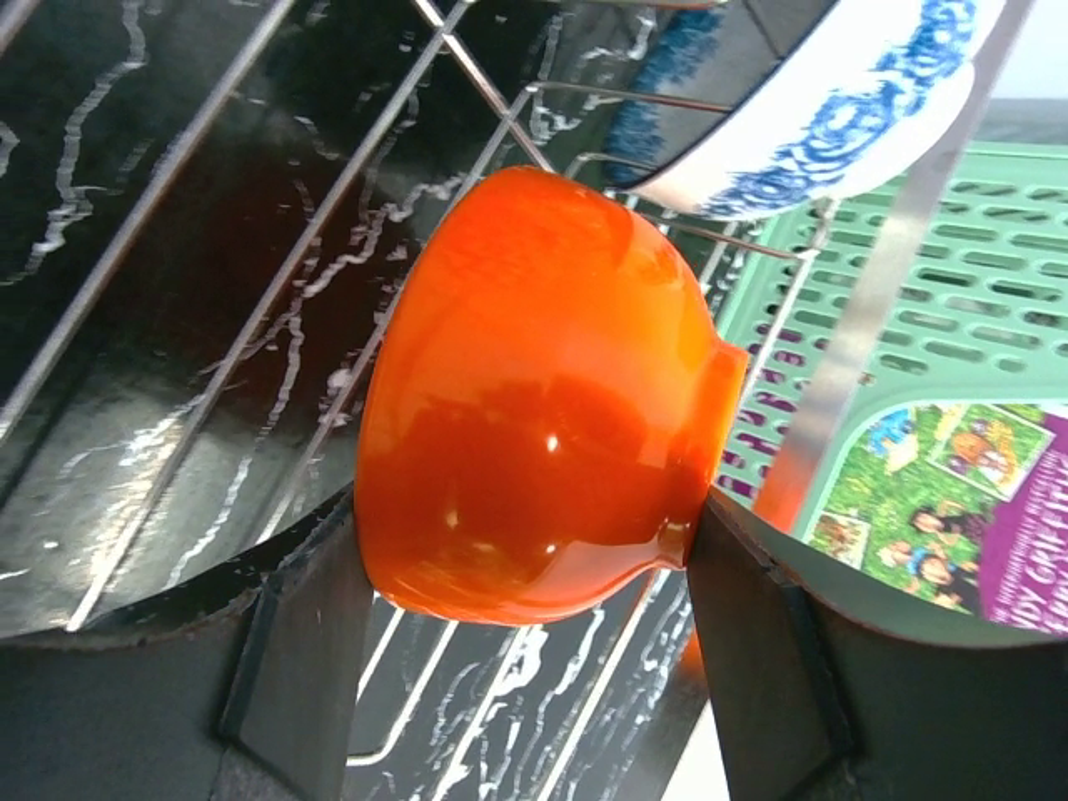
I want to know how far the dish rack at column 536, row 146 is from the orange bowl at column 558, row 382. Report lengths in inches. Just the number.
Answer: 5.7
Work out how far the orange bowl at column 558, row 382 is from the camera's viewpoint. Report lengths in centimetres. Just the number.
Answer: 11.0
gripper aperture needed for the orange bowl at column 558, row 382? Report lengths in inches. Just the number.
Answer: 2.6
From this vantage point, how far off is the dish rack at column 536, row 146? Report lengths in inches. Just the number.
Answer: 8.9
